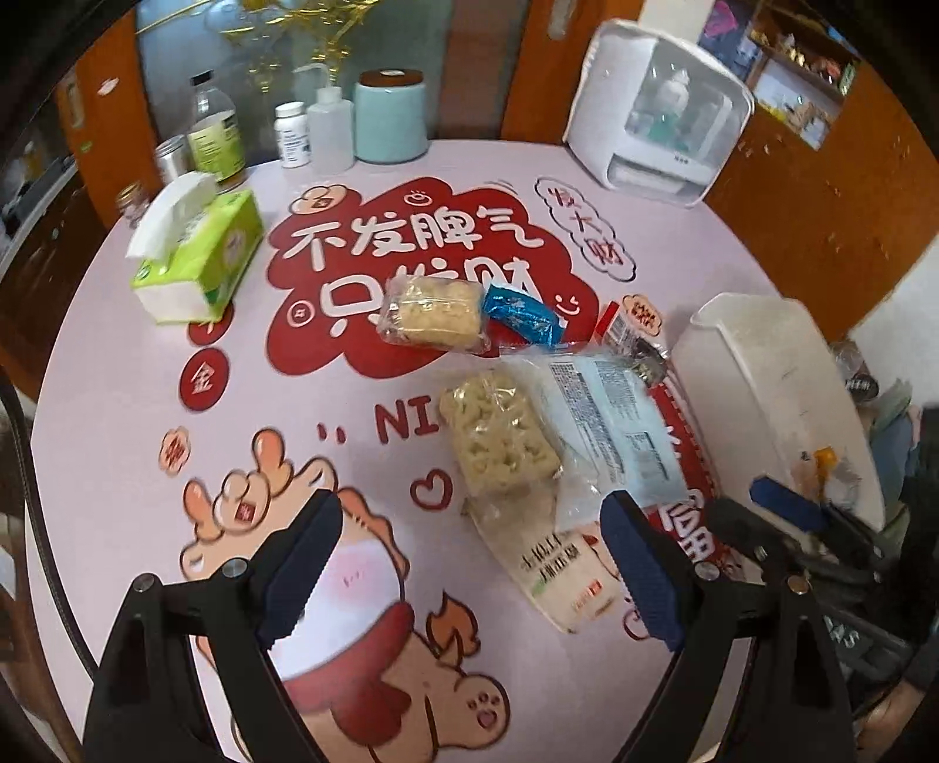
If a horizontal line sweeps down the photo from its top edge, which would it touch first, the teal canister or the blue wrapper? Answer in JSON.
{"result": "the teal canister"}
With image rows numbered from the top starting at zero, is the row number of the blue wrapper larger than that of the teal canister? Answer in JSON.
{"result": "yes"}
Which direction, right or left, would you tug the green tissue box near column 200, row 259 to get it farther from the middle of the image? Answer in JSON.
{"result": "left"}
